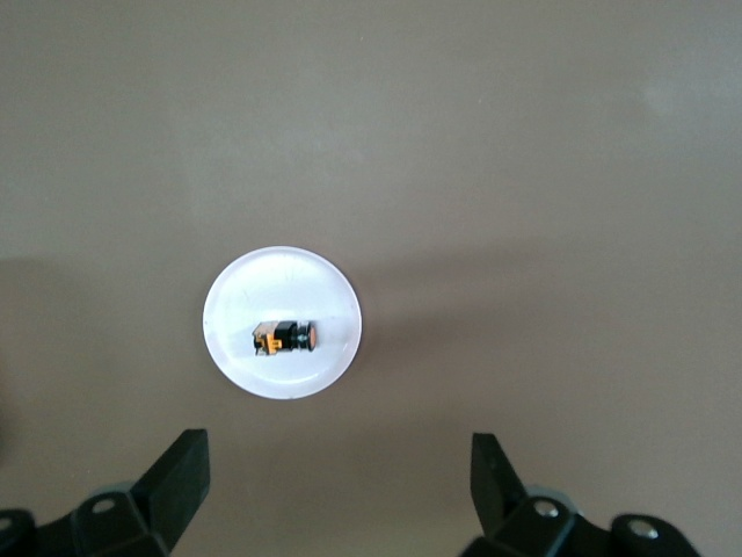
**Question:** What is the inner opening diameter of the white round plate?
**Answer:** About 17.4 cm.

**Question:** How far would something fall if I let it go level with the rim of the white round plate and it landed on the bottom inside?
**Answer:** About 1.5 cm.

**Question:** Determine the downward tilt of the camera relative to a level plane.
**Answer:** About 80°.

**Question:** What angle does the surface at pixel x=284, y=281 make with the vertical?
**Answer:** About 88°.

